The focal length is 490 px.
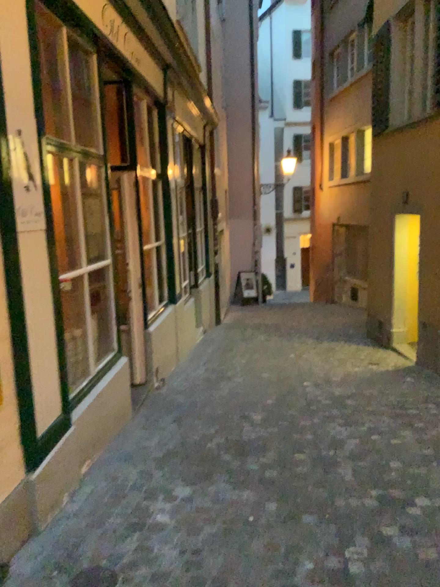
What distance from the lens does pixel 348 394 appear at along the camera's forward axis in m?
4.73

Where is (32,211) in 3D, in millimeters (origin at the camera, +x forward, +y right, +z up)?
(2273, -869, 354)

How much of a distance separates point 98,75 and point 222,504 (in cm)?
313

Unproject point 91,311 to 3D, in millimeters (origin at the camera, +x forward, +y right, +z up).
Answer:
(3475, -906, -176)

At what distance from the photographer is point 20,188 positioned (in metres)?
2.17

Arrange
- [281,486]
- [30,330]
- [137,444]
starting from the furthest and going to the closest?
[137,444] > [281,486] > [30,330]

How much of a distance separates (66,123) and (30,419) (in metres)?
1.57

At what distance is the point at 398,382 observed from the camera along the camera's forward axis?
497 centimetres

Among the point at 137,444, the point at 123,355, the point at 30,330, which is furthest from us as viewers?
the point at 123,355

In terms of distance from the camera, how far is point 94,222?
3613mm

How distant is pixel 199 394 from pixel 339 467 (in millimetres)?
1875

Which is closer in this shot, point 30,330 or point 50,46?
point 30,330

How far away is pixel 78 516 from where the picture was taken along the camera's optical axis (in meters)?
2.46

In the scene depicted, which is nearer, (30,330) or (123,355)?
(30,330)

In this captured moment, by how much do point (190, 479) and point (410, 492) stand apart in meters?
1.26

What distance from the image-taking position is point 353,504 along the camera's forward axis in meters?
2.66

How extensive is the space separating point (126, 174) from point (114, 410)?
2.29 meters

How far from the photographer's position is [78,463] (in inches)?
112

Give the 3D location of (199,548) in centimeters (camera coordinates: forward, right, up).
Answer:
(223, -9, -119)

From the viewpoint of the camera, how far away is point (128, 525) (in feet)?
7.86

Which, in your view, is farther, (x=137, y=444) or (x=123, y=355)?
(x=123, y=355)

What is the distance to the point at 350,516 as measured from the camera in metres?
2.55

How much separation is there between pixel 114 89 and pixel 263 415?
10.5 feet
